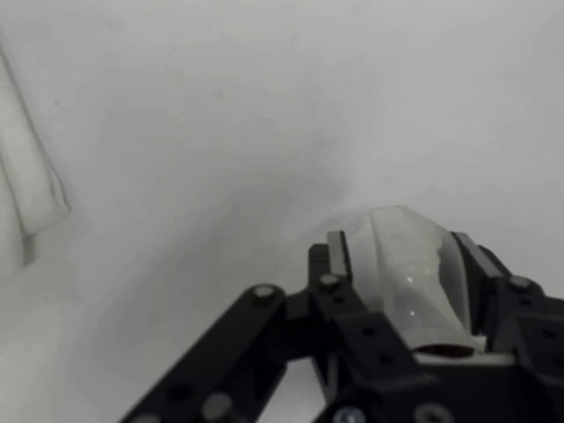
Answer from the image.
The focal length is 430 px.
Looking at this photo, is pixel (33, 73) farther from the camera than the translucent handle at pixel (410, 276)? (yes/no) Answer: Yes
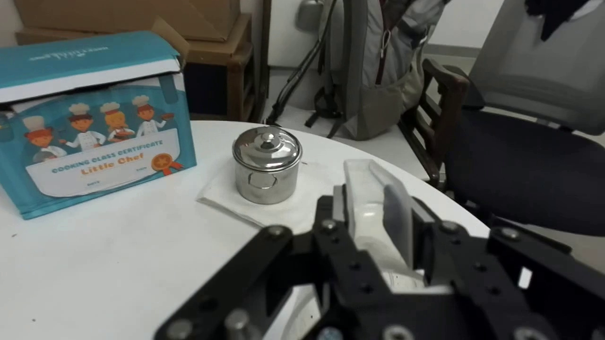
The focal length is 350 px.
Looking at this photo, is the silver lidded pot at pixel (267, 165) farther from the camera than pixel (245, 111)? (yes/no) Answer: No
